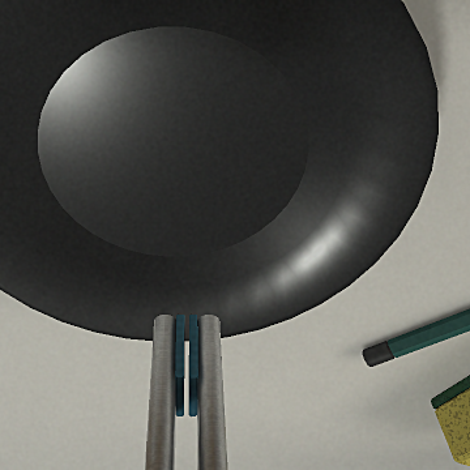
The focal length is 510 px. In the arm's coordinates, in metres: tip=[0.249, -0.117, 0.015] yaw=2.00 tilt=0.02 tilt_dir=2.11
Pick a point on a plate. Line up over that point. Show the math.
Plate: pixel (170, 150)
Spot straight below the gripper: (183, 135)
Error right in the picture ≈ -0.005 m
Error up in the picture ≈ -0.006 m
Picture right, in the arm's axes = (cos(yaw), sin(yaw)) = (cos(2.00), sin(2.00)) = (-0.416, 0.909)
Picture up, in the arm's axes = (-sin(yaw), cos(yaw)) = (-0.909, -0.416)
Move = error right · picture right + error up · picture up = -0.005 · (-0.416, 0.909) + (-0.006) · (-0.909, -0.416) = (0.008, -0.002) m
Target = tip + move = (0.249, -0.117) + (0.008, -0.002) = (0.257, -0.119) m
Distance to move = √(0.008² + (-0.002)²) = 0.008 m
Lined up before the move (within 0.02 m)? 0.008 < 0.02, so yes
